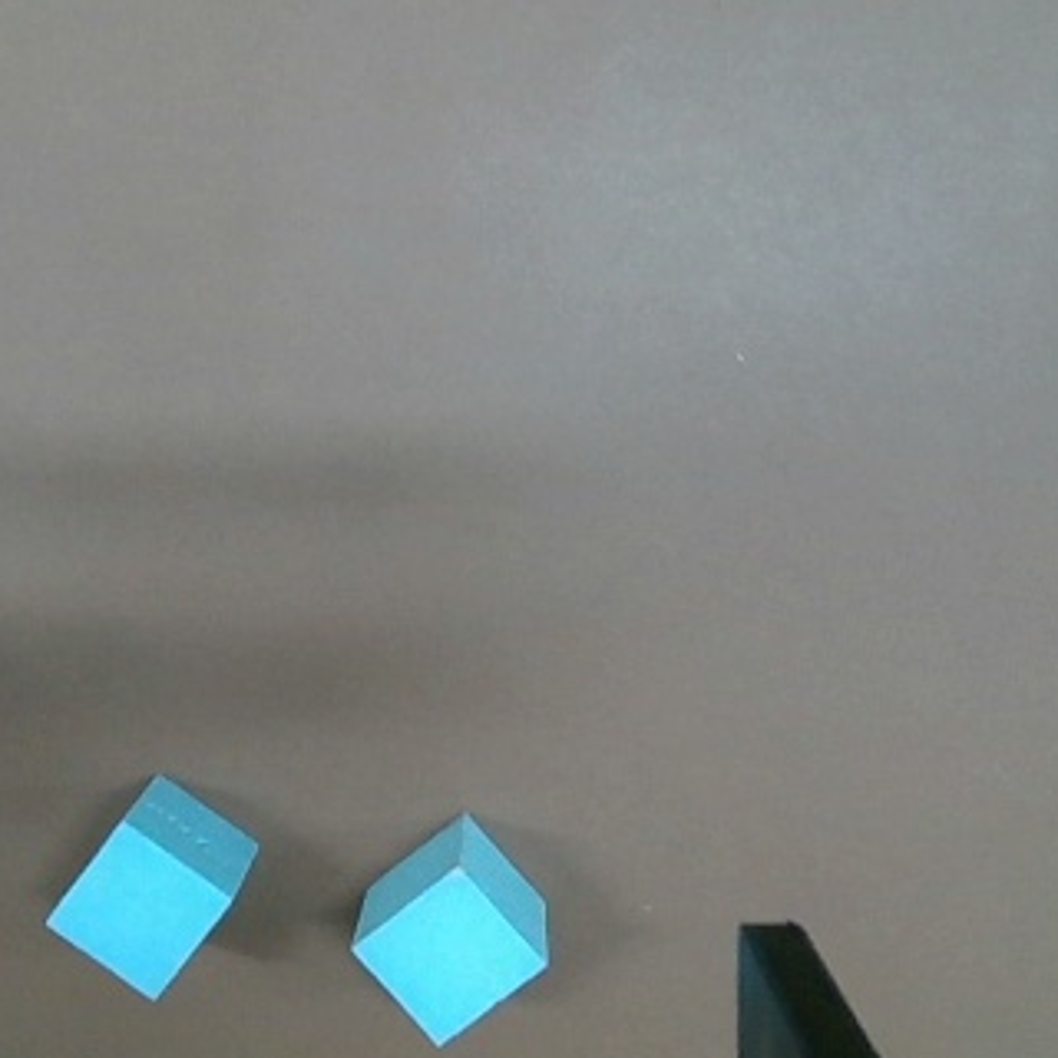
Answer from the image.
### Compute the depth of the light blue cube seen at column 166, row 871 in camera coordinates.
54.6 cm

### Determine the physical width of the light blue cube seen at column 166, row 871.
7.8 cm

